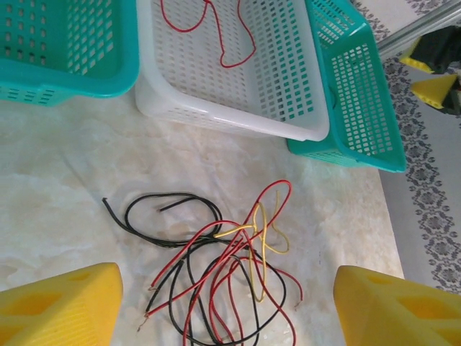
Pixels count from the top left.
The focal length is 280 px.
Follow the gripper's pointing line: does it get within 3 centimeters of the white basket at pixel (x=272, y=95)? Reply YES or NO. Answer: NO
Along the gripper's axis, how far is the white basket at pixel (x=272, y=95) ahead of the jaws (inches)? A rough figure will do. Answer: 15 inches
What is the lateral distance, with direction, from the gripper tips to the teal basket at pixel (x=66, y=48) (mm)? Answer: left 157 millimeters
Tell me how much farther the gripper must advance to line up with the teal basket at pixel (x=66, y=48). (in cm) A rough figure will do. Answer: 23 centimeters
